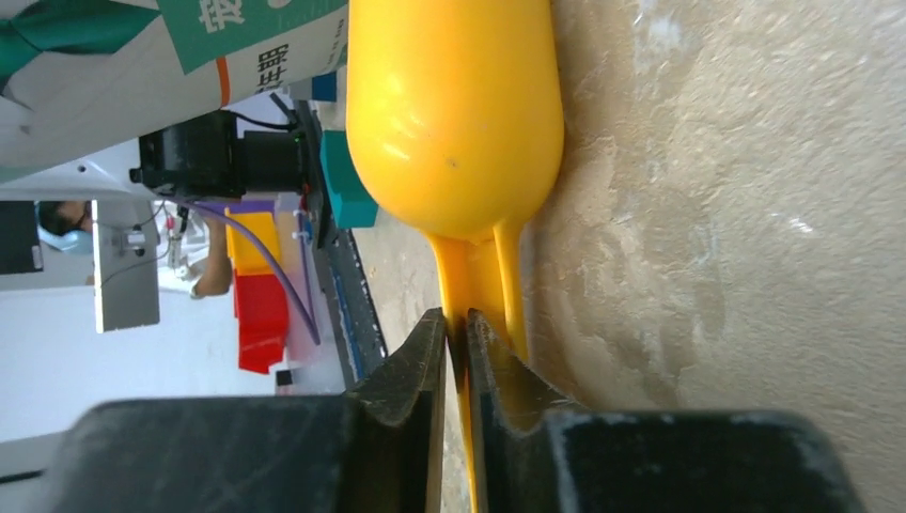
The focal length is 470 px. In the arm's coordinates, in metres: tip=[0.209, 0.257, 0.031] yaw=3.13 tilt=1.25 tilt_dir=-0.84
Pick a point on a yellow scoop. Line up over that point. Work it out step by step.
Yellow scoop: pixel (454, 109)
Spot straight below the gripper: (524, 337)
Gap right in the image ≈ 0.031 m (measured in the arm's xy plane; from this camera angle, the point appears left of the landing spot)
Gap up in the image ≈ 0.064 m
Image right, in the arm's axes = (cos(yaw), sin(yaw)) = (cos(3.13), sin(3.13)) = (-1.000, 0.012)
Image up, in the arm's axes = (-sin(yaw), cos(yaw)) = (-0.012, -1.000)
Move = gap right * image right + gap up * image up = 0.031 * (-1.000, 0.012) + 0.064 * (-0.012, -1.000) = (-0.032, -0.064) m
Target = tip + move = (0.209, 0.257) + (-0.032, -0.064) = (0.177, 0.193) m
Length of the move = sqrt((-0.032)^2 + (-0.064)^2) = 0.072 m
Already lined up (within 0.02 m)? 0.072 >= 0.02, so no
